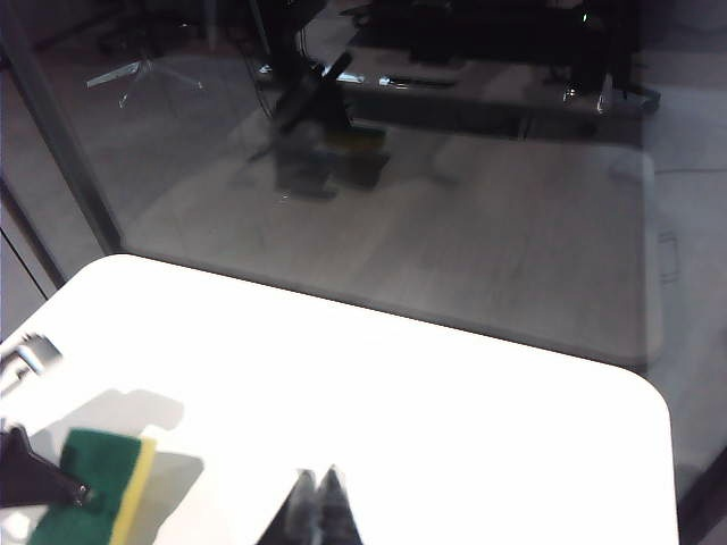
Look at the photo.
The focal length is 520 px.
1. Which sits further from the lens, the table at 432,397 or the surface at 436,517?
table at 432,397
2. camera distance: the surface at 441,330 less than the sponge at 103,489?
No
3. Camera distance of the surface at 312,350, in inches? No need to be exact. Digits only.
23
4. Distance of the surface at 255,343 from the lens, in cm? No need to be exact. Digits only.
59
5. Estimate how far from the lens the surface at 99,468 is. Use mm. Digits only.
422
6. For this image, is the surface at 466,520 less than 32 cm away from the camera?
No
